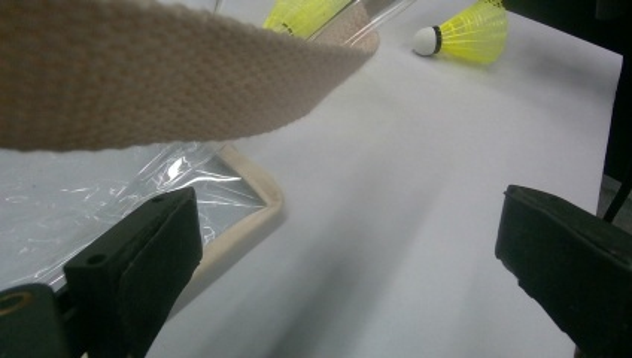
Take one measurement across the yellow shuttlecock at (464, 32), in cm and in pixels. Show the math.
Real size ~ 8.2 cm
Edges: (418, 32), (506, 32)
Apparent size = 506 - 418 = 88 px
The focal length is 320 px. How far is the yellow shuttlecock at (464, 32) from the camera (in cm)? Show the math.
Depth = focal length * real size / apparent size = 320 * 8.2 / 88 = 29.8 cm
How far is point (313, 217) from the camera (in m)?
0.17
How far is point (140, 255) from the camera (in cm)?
6.1
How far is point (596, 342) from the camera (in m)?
0.06
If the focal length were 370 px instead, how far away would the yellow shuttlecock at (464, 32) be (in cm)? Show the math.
Depth = focal length * real size / apparent size = 370 * 8.2 / 88 = 34.5 cm
